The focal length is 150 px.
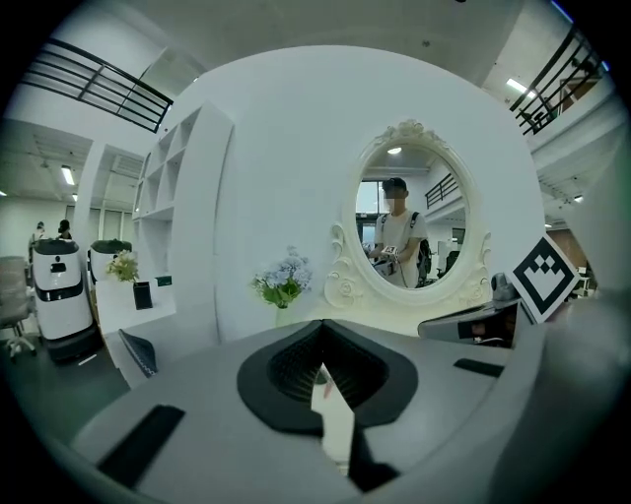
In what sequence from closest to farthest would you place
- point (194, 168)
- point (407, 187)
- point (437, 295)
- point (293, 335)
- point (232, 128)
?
point (293, 335), point (437, 295), point (407, 187), point (194, 168), point (232, 128)

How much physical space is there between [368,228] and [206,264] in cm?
82.2

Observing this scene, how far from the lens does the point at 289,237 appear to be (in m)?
0.617

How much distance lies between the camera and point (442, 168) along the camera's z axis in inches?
17.63

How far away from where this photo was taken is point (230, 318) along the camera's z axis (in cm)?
72.4

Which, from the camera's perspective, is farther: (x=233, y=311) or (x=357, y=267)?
(x=233, y=311)

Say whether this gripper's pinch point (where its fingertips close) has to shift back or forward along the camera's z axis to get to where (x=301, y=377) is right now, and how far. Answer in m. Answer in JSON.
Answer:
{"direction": "back", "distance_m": 0.034}

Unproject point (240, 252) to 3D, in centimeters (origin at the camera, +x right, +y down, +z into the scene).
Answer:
(-38.1, 1.5, 69.3)

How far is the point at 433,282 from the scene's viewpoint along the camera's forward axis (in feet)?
1.519

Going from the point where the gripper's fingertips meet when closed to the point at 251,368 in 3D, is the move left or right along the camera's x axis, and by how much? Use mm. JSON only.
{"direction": "left", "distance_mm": 36}

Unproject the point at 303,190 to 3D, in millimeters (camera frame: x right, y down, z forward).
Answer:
(-57, -248, 599)

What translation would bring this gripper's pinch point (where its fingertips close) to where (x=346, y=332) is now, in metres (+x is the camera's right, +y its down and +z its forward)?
(0.011, -0.001, -0.024)

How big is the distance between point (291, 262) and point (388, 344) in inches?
14.40

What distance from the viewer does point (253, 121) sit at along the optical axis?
27.40 inches

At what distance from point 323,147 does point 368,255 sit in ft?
1.617

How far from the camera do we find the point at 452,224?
0.452m

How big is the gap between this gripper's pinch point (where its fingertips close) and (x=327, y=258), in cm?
46.0

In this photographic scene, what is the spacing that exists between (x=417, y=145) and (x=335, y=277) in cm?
62.4

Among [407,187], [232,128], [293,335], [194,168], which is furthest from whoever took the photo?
[232,128]

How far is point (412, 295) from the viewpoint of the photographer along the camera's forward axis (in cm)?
45.4

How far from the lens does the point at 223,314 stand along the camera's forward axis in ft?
2.425

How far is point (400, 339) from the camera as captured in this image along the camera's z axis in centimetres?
7.2

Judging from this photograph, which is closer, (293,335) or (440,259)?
(293,335)

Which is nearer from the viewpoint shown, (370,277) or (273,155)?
(370,277)

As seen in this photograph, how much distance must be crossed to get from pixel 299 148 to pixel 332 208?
0.341 m

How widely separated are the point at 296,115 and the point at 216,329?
50.32 inches

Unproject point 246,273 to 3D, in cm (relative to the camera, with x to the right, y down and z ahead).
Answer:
(-34.0, 11.6, 68.2)
